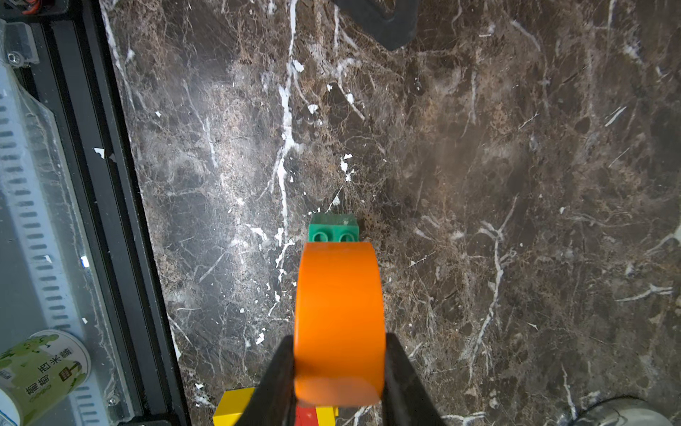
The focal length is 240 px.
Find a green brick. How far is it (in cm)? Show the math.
Position in the image: (332, 228)
Endpoints: (308, 227), (358, 227)
Size in pixels = 358 - 308 = 50 px
True size ≈ 3.1 cm
Distance from the camera = focal length · true size / size in pixels = 240 · 3.1 / 50 = 14.9 cm
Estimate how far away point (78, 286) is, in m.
0.262
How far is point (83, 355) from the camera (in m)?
0.270
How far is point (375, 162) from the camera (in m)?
0.255
